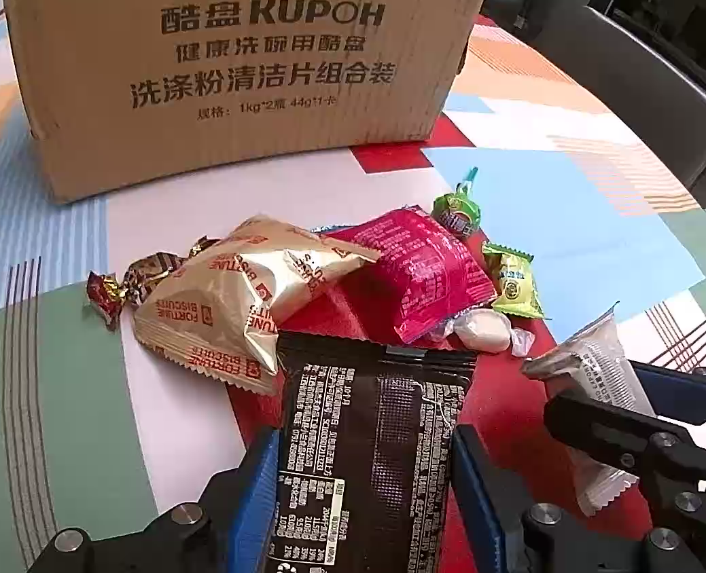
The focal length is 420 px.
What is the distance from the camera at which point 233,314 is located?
122 millimetres

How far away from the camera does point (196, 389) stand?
142 mm

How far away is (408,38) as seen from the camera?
18.8cm

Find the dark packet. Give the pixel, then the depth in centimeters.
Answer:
(362, 478), 10.0 centimeters

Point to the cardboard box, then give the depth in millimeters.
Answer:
(248, 22), 151 millimeters

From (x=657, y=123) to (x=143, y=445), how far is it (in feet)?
2.264

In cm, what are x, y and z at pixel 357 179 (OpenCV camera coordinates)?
(0.2, -6.0, 22.9)

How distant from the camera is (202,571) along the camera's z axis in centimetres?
5.8

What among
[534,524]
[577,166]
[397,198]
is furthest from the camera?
[577,166]

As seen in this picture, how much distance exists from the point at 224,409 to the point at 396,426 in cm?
6.7

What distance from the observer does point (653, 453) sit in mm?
84

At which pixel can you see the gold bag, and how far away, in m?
(227, 303), 0.123 m

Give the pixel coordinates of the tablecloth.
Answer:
[30,410]

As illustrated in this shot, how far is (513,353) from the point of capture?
17.3cm

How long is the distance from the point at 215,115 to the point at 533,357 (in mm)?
189

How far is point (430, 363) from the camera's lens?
0.382 feet

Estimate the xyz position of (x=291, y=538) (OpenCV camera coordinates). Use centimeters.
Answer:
(-1.6, 6.4, 9.1)

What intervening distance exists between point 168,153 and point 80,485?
156mm

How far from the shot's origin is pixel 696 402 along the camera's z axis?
0.358 ft

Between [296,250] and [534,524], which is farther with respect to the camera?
[296,250]

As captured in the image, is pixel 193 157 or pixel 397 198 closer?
pixel 193 157
